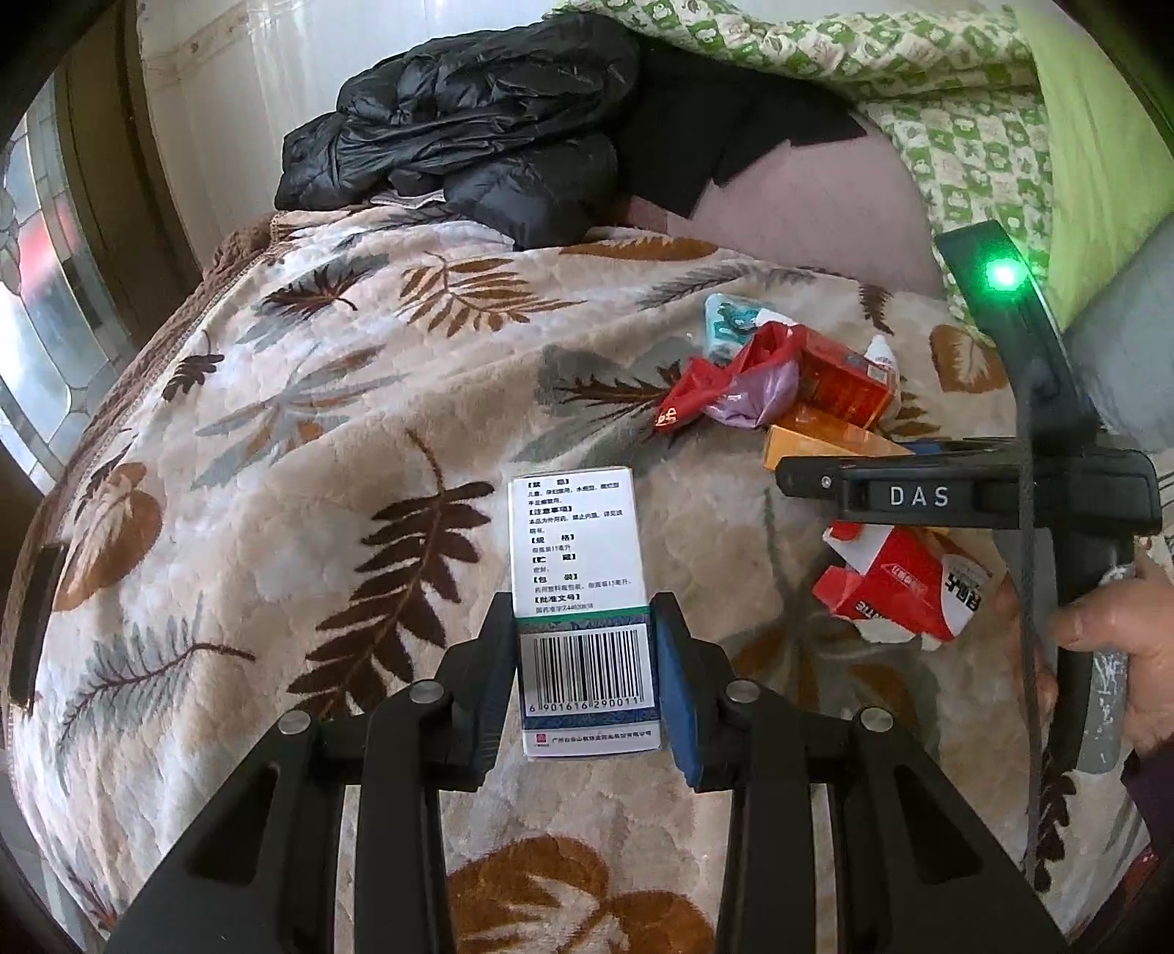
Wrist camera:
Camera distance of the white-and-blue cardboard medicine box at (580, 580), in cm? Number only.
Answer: 11.1
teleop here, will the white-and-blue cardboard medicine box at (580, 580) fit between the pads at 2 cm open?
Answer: no
